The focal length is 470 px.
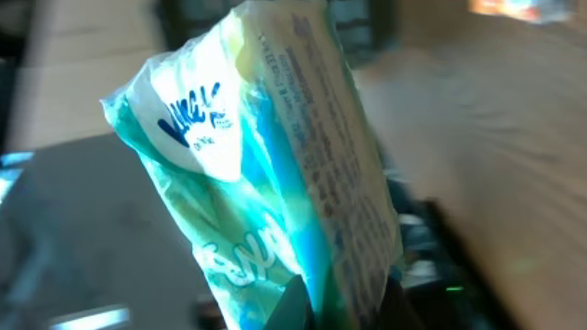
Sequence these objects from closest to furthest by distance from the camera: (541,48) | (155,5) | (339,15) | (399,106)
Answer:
(541,48)
(155,5)
(339,15)
(399,106)

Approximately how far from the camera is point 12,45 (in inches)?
14.84

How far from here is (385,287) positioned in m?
0.086

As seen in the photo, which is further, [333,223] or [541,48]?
[541,48]

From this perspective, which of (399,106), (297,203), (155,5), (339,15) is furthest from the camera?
(399,106)

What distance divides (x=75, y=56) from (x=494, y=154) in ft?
4.216

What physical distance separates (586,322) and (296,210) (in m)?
0.324

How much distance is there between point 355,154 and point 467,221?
17.38 inches

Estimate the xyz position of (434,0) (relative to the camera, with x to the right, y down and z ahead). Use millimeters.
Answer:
(139, -162, 436)

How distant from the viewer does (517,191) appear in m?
0.362

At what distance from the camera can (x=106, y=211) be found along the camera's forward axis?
3.215 metres

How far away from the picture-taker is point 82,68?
138.8 centimetres

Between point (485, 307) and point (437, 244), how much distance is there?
0.100 metres

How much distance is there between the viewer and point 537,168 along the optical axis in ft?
1.062

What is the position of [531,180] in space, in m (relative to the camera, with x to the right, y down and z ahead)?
(0.181, 0.012, 0.335)

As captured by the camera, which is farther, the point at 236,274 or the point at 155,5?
the point at 155,5

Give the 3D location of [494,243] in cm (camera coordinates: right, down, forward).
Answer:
(19.3, 7.5, 43.2)

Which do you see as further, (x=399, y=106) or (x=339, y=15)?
(x=399, y=106)

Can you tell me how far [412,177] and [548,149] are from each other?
1.168 feet

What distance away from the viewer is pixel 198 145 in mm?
90

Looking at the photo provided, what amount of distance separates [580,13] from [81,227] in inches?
133.56

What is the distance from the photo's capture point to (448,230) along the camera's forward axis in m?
0.551

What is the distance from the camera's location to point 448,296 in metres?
0.485
